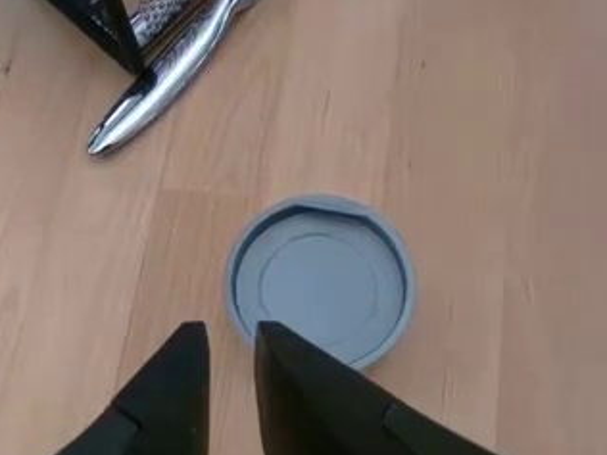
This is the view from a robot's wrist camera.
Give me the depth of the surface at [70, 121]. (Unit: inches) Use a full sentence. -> The surface at [70, 121] has a depth from the camera of 11.3 in.
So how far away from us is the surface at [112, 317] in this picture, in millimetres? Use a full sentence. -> Measured from the camera, the surface at [112, 317] is 251 mm away.
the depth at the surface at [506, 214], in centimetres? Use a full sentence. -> Relative to the camera, the surface at [506, 214] sits at a depth of 25.8 cm.
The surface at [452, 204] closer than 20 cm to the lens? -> no
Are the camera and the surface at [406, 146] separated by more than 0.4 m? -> no
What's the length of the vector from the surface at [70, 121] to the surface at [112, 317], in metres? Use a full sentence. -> The surface at [70, 121] and the surface at [112, 317] are 0.101 m apart.
